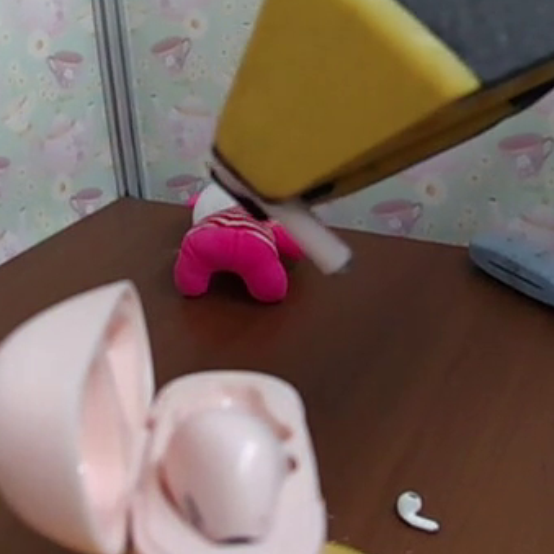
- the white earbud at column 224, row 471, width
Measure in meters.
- Around 0.013 meters
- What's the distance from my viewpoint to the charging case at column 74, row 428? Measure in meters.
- Around 0.062 meters
